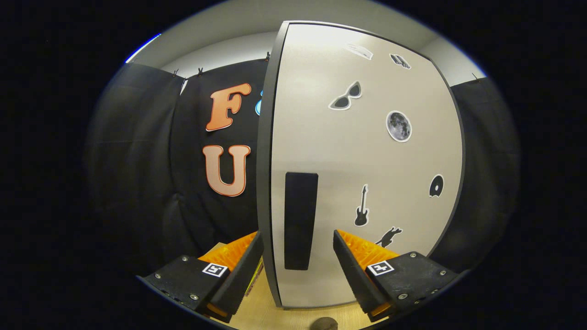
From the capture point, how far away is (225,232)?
792 mm

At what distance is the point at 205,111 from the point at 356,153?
0.949m

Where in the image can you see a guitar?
(362, 206)

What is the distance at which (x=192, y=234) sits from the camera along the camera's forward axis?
78.0 centimetres

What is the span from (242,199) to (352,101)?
74.1 cm

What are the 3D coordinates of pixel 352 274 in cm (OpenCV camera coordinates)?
(3.9, 8.4, 7.7)

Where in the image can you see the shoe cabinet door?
[367, 151]

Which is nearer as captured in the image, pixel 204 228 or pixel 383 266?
pixel 383 266

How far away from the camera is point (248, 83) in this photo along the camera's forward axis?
2.369 feet

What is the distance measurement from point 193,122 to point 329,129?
95.3 cm

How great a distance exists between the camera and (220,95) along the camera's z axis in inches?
28.88

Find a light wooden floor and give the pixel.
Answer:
[257, 311]

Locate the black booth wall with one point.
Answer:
[137, 160]

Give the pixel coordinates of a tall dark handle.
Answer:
[301, 220]

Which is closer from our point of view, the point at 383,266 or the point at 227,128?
the point at 383,266

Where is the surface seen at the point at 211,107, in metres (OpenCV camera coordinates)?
(-0.529, -0.447, 0.740)

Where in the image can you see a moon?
[398,126]

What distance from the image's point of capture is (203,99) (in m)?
0.740

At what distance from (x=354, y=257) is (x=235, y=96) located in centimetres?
94.9

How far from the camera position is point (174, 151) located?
753 mm

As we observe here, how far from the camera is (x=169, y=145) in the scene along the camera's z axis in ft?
2.452

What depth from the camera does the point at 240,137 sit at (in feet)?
2.403
